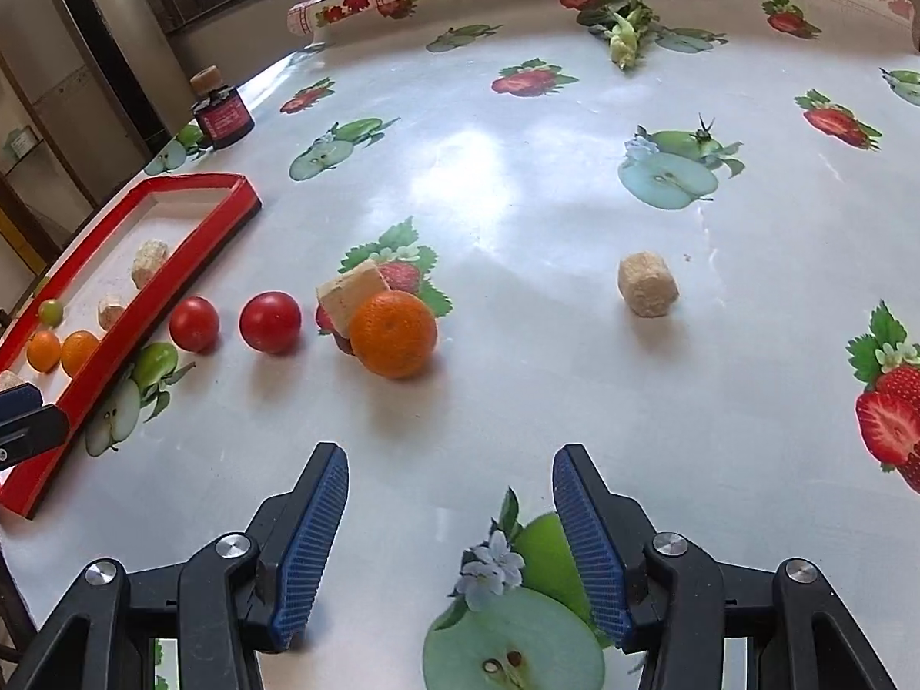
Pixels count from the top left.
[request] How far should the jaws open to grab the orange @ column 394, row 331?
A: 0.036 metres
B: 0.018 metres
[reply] A
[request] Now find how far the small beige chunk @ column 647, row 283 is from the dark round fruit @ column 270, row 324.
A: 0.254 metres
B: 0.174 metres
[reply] B
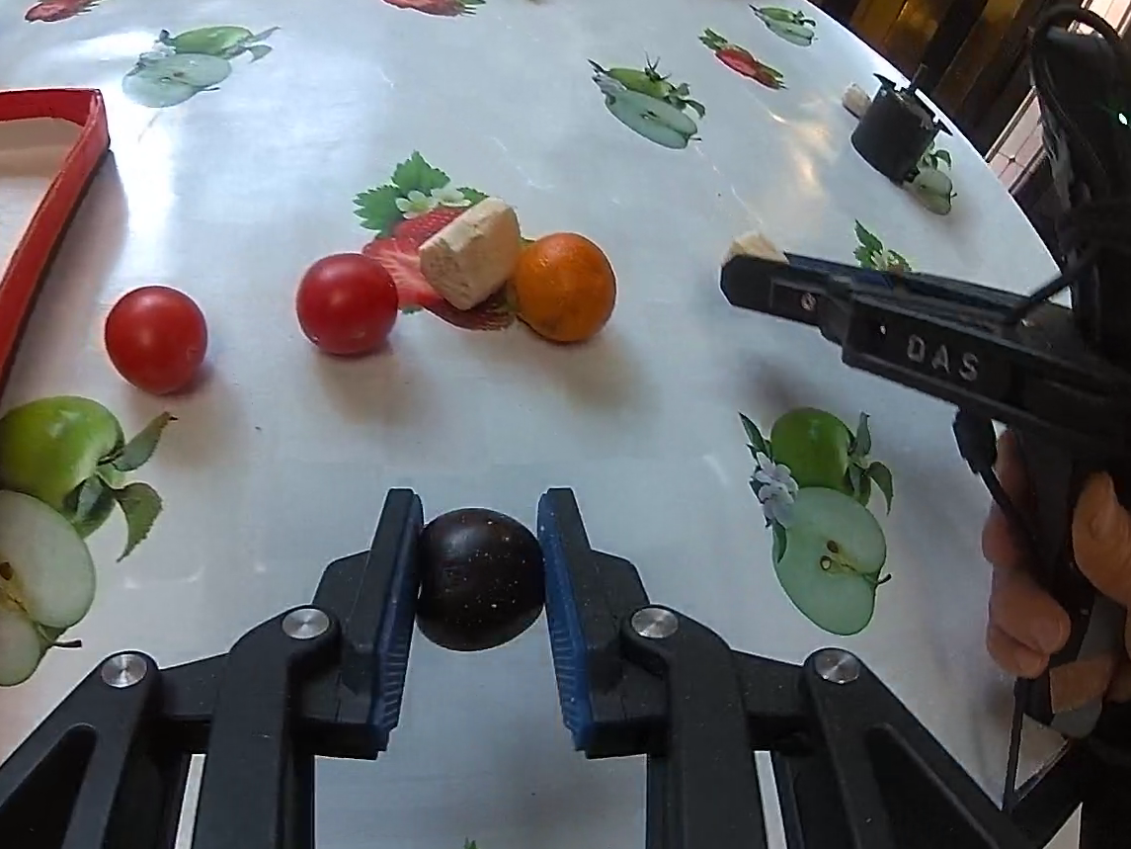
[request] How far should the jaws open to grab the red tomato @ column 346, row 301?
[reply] 0.031 metres
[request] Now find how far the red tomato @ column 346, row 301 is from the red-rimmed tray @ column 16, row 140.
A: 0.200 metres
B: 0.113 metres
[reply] A
